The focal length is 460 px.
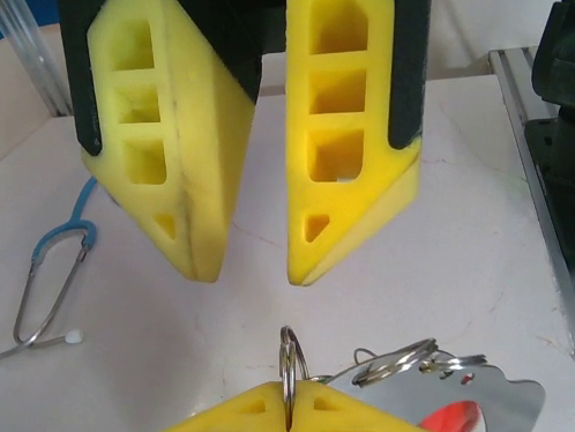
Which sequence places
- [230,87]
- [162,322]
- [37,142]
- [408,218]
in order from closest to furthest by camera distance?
[230,87]
[162,322]
[408,218]
[37,142]

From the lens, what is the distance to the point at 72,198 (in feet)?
1.81

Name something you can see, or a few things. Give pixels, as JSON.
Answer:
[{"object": "keyring", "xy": [290, 356]}]

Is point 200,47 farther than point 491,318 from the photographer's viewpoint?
No

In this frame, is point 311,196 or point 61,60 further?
point 61,60

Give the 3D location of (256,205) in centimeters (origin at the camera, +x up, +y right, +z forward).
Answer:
(1.1, -3.1, 46.5)

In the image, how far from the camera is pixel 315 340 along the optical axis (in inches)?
12.68

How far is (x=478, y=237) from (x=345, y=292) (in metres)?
0.12

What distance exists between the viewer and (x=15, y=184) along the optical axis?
61.2 centimetres

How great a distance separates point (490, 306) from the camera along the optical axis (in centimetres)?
31.6

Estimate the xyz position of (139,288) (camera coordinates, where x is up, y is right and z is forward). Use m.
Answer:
(-0.065, -0.133, 0.402)

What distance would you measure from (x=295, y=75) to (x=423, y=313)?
0.27 m

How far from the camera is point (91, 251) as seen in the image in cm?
45.9

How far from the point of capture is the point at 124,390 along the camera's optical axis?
1.049ft

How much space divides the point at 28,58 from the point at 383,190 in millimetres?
868

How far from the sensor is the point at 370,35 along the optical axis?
0.08 meters

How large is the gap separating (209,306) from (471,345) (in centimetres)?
19.9

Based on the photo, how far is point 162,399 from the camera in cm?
30.9
